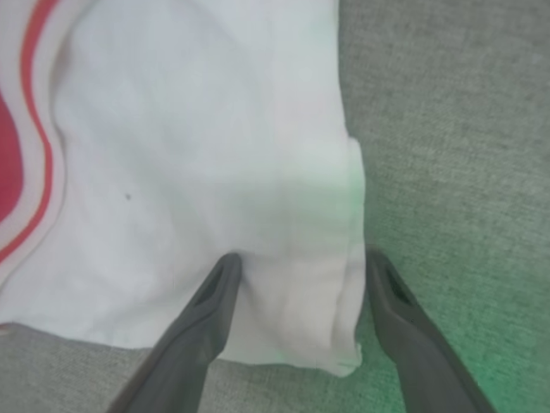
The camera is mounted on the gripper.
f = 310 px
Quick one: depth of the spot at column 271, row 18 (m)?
Roughly 0.091 metres from the viewpoint.
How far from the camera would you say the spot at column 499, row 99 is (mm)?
The camera is 83 millimetres from the spot at column 499, row 99.
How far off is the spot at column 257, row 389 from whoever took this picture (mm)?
Roughly 100 millimetres.
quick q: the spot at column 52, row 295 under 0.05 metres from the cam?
no
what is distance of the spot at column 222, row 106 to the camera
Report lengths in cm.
That's 9.6 centimetres.
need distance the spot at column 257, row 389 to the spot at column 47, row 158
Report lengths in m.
I'd say 0.106 metres.
